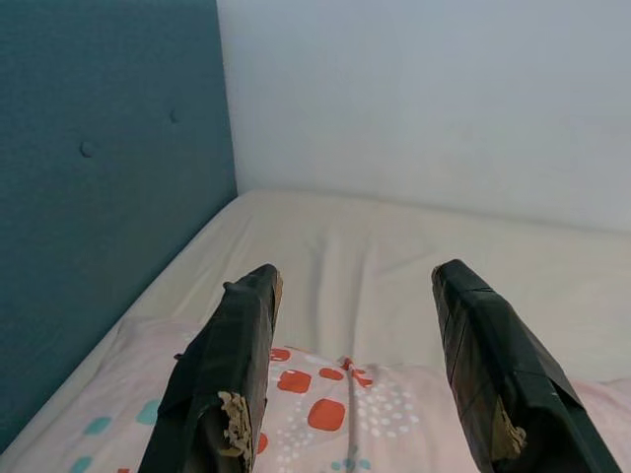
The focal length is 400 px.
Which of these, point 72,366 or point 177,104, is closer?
point 72,366

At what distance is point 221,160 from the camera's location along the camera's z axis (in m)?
0.93

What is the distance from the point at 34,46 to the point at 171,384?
0.56 meters

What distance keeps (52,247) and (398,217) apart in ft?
2.08

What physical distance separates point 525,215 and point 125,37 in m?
0.85

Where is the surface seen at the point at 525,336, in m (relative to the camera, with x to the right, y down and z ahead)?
(0.036, 0.018, 0.071)

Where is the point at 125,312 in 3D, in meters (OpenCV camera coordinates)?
(-0.334, 0.140, 0.692)

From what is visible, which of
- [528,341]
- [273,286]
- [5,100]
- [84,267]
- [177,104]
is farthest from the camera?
[177,104]

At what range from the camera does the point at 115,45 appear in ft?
1.91

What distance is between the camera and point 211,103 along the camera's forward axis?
85.5 centimetres

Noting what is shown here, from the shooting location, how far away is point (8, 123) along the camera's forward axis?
17.69 inches

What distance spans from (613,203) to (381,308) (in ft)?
1.91

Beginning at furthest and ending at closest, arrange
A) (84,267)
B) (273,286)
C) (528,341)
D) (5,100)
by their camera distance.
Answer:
(84,267) > (5,100) > (273,286) > (528,341)

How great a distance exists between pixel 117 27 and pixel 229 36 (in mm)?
310

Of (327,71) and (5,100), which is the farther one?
(327,71)

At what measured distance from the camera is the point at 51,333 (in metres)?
0.54

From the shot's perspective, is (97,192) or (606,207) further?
(606,207)

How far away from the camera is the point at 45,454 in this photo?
1.109ft

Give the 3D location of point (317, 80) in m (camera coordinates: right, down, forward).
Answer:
(-0.001, -0.324, 0.856)

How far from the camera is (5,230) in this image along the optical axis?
46.4cm

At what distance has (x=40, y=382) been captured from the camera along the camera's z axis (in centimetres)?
53.5

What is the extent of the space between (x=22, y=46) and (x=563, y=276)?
2.904 ft

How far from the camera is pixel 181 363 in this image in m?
0.07
